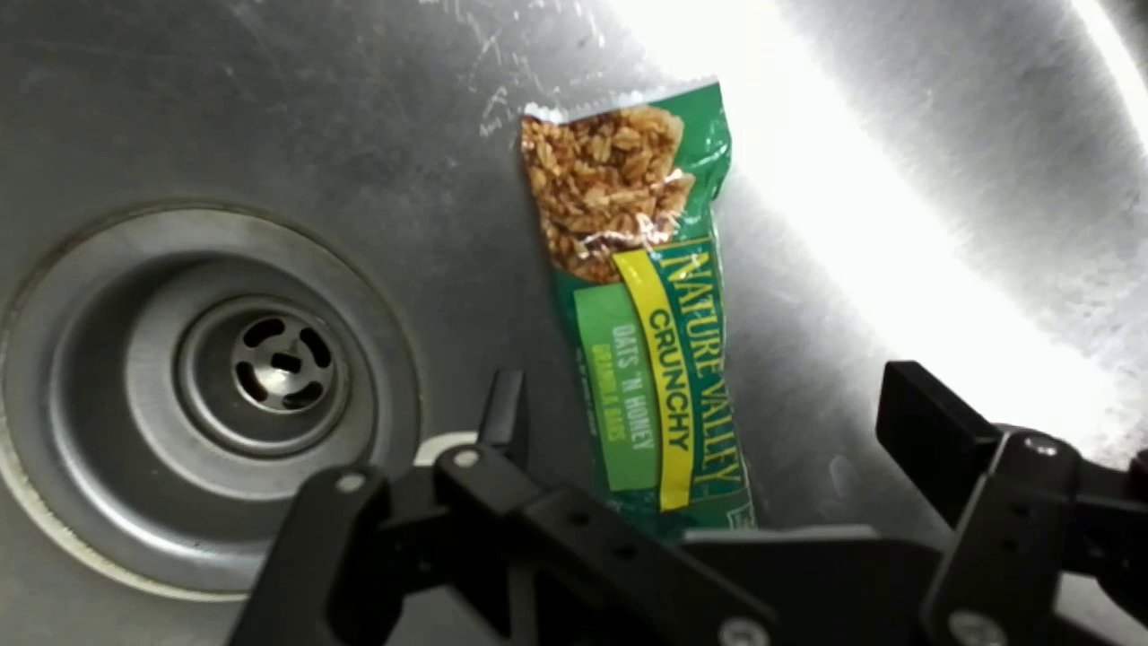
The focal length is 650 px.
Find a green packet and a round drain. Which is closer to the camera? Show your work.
Green packet: at (628, 162), depth ~ 15.8 cm
Round drain: at (209, 371), depth ~ 22.4 cm
Depths: 15.8 < 22.4
Closer to the camera: green packet
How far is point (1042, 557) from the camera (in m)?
0.08
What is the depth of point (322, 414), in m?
0.23
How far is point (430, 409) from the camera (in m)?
0.19
